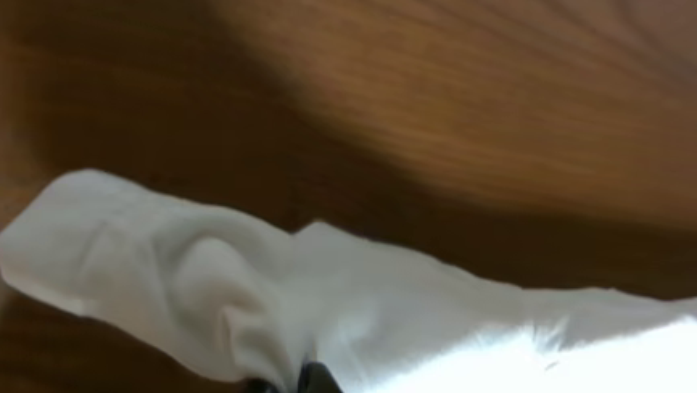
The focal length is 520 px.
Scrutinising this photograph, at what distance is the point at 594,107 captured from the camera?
34.9 cm

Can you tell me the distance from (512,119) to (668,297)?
7.29 inches

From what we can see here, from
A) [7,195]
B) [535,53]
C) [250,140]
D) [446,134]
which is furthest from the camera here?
[535,53]

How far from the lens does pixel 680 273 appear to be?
393 mm

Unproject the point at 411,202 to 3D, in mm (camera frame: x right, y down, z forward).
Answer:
(32, 3, 283)

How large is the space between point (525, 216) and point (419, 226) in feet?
0.249

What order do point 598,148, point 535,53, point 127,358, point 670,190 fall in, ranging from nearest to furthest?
point 127,358
point 535,53
point 598,148
point 670,190

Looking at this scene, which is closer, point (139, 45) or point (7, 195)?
point (7, 195)

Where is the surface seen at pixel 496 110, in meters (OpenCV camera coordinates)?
(0.083, -0.049, 0.310)

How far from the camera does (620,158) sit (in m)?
0.361

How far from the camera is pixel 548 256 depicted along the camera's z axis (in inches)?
13.03

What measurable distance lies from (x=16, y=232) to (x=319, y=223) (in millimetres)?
133

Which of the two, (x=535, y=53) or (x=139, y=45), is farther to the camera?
(x=535, y=53)

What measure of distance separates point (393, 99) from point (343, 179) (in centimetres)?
5.1

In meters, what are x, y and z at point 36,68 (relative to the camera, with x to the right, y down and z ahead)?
(-0.125, -0.051, 0.196)

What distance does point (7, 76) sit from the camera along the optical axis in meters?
0.191

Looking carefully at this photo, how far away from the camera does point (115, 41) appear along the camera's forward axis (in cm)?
21.1

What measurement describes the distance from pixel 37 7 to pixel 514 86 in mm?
250

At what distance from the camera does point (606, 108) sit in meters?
0.354

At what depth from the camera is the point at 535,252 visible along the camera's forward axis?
12.83 inches

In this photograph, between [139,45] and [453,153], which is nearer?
[139,45]

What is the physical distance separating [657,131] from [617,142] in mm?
41

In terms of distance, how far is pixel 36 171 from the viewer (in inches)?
7.73
